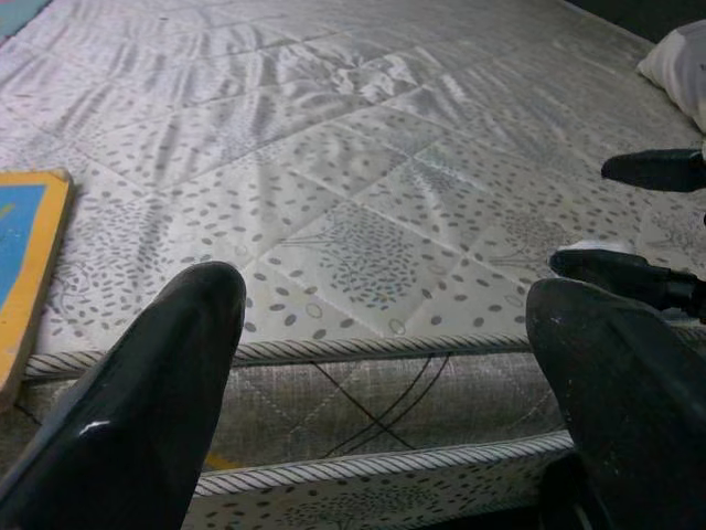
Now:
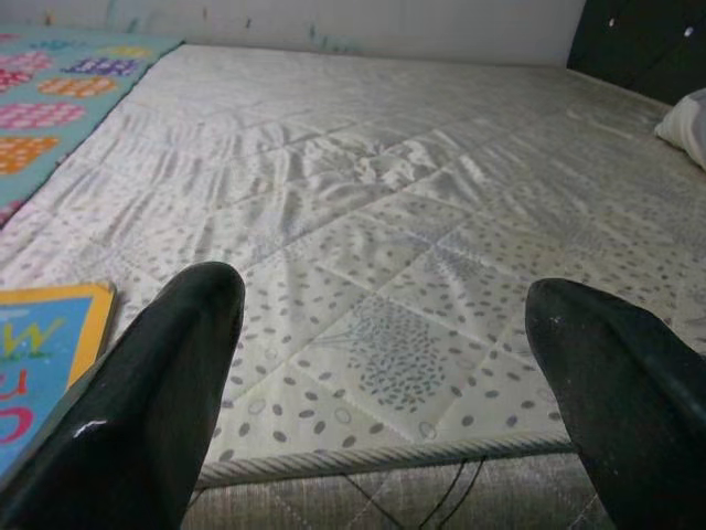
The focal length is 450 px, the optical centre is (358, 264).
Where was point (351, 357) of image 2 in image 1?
[323, 257]
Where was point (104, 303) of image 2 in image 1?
[59, 191]
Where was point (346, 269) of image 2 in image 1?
[321, 176]
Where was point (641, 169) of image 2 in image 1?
[620, 102]
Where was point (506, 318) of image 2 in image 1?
[479, 230]
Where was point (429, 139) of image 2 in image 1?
[411, 56]
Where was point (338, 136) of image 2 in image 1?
[315, 44]
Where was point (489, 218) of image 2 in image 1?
[467, 136]
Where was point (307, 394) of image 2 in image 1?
[278, 289]
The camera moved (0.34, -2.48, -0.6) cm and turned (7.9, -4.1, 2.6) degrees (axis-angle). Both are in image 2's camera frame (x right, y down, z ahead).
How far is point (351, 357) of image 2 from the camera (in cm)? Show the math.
Same point in image 1: (323, 257)
Lens distortion: small
With the camera's turn undone = (323, 257) rotated by (-7.9, 4.1, -2.6) degrees = (356, 320)
Shift in y = 320 - 357 = -37 px
Pixels from centre = 320 - 264 = 56 px
Depth = (focal length * move down - pixels from centre * move ahead) / shift = (450 * (-2.48) - 56 * (-0.6)) / (-37) = (-1116 - (-33.6)) / (-37) = -1082.4 / (-37) = 29.3 cm
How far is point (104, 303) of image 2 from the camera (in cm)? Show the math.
Same point in image 1: (59, 191)
Lens distortion: small
With the camera's turn undone = (59, 191) rotated by (-7.9, 4.1, -2.6) degrees = (105, 268)
Shift in y = 268 - 303 = -35 px
Pixels from centre = 268 - 264 = 4 px
Depth = (focal length * move down - pixels from centre * move ahead) / shift = (450 * (-2.48) - 4 * (-0.6)) / (-35) = (-1116 - (-2.4)) / (-35) = -1113.6 / (-35) = 31.8 cm
